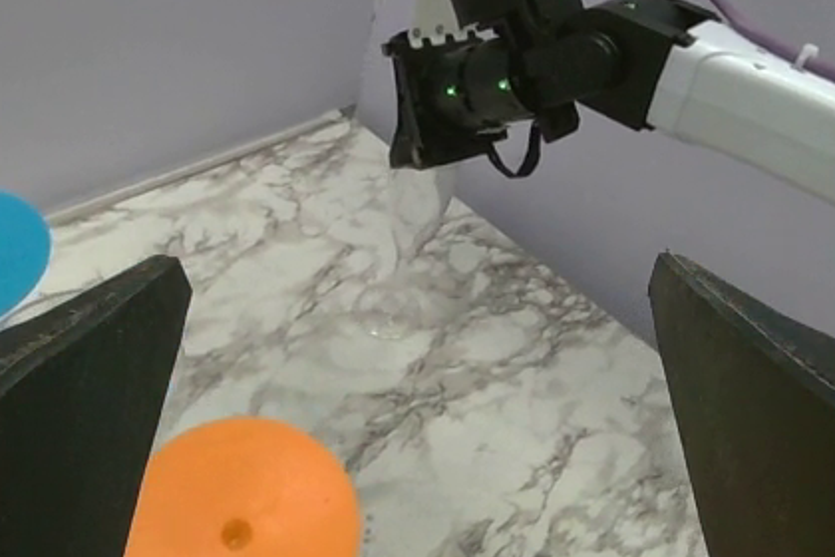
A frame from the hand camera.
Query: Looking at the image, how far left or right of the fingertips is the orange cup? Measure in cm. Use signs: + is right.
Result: -5.8
